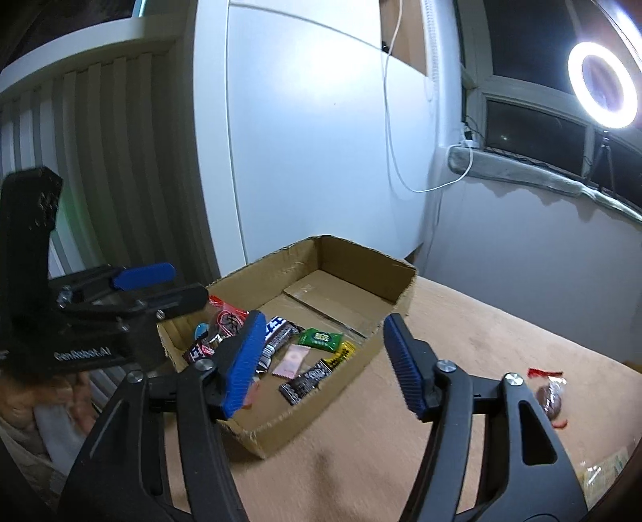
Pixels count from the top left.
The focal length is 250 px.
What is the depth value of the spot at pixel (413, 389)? Approximately 7 centimetres.
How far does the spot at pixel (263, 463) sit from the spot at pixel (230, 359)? Approximately 14 centimetres.
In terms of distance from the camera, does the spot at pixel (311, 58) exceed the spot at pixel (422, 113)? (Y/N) N.
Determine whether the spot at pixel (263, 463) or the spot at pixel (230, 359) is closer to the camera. The spot at pixel (230, 359).
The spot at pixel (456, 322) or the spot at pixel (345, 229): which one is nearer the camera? The spot at pixel (456, 322).
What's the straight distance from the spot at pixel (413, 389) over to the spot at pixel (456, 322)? Approximately 25 centimetres.
